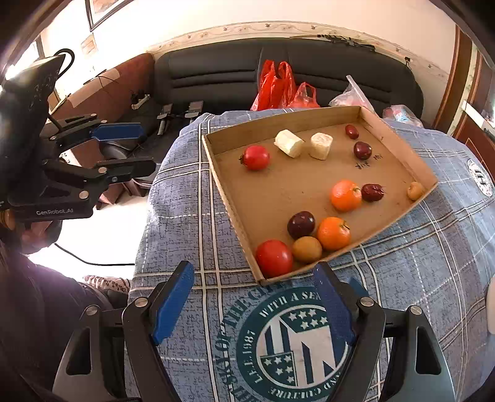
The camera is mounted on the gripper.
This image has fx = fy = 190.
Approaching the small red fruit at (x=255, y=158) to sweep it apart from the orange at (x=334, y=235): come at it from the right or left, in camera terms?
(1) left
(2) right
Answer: 2
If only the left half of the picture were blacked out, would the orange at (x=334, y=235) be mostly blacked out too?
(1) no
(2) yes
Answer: 1
